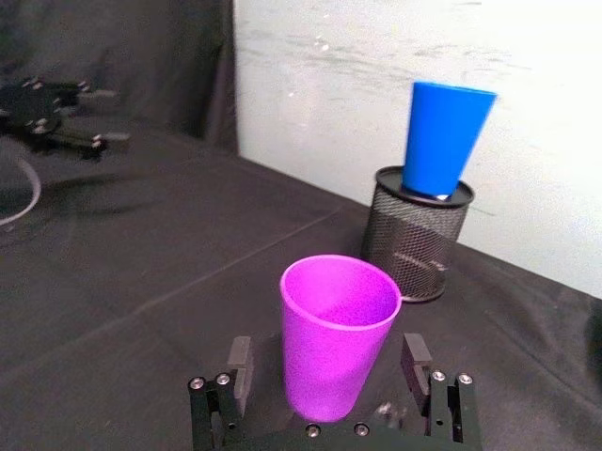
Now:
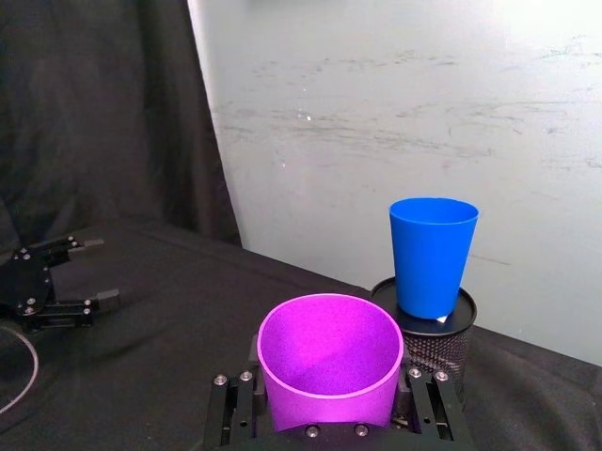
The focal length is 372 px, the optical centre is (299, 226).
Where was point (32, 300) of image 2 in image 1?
[43, 120]
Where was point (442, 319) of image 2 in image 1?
[442, 198]
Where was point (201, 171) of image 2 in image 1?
[206, 87]
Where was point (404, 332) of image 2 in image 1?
[407, 198]
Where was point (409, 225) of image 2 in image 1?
[431, 90]
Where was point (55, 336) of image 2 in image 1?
[51, 191]
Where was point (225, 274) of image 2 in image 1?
[224, 172]
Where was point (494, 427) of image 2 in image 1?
[467, 308]
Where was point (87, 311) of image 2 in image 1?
[95, 145]
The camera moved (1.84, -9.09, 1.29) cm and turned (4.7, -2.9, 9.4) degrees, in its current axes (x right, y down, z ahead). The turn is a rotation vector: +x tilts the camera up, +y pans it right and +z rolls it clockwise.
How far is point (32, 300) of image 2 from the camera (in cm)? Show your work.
In image 1: (43, 120)
Lens distortion: small
Corrected for the turn = (43, 120) rotated by (-4.7, 2.9, -9.4) degrees = (63, 194)
Parallax in y = 194 - 300 = -106 px
Pixels from centre = 194 - 226 = -32 px
Depth = (focal length * move down - pixels from centre * move ahead) / parallax = (372 * (-9.09) - (-32) * 1.29) / (-106) = (-3381.48 - (-41.28)) / (-106) = -3340.2 / (-106) = 31.5 cm
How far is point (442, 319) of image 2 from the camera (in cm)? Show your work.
In image 1: (442, 198)
Lens distortion: small
Corrected for the turn = (442, 198) rotated by (-4.7, 2.9, -9.4) degrees = (459, 203)
Parallax in y = 203 - 319 = -116 px
Pixels from centre = 203 - 226 = -23 px
Depth = (focal length * move down - pixels from centre * move ahead) / parallax = (372 * (-9.09) - (-23) * 1.29) / (-116) = (-3381.48 - (-29.67)) / (-116) = -3351.81 / (-116) = 28.9 cm
